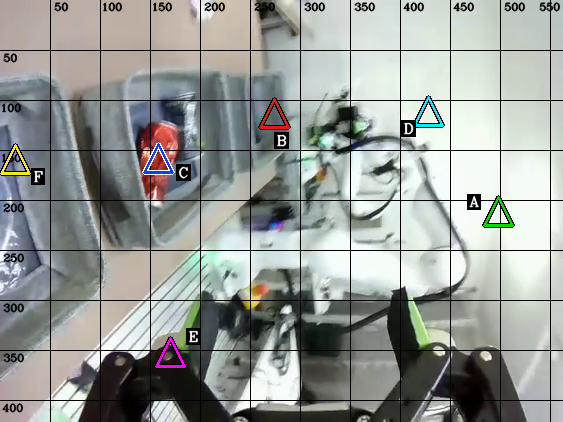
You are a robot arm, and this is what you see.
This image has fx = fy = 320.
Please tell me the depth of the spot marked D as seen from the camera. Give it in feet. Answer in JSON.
{"answer_ft": 9.3}
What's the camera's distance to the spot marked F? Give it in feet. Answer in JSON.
{"answer_ft": 0.8}
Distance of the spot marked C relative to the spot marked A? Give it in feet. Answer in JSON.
{"answer_ft": 11.5}
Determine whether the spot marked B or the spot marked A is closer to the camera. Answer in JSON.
{"answer": "spot marked B"}
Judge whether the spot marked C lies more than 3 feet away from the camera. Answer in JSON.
{"answer": false}
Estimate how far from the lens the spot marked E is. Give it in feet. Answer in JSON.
{"answer_ft": 0.3}
